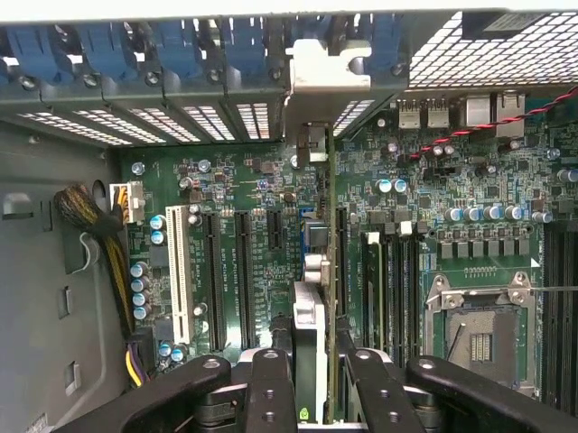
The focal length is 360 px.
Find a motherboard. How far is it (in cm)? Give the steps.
Position in the image: (440, 225)
Edge pixels: (128, 229), (543, 256)
Size in the image = sqrt((543 - 128)^2 + (256 - 229)^2) = 416 px
Real size: about 27.6 cm
Distance from the camera = focal length * real size / size in the image = 360 * 27.6 / 416 = 23.9 cm
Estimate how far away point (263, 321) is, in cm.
23.4
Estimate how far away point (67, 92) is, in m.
0.12
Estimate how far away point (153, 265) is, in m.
0.22
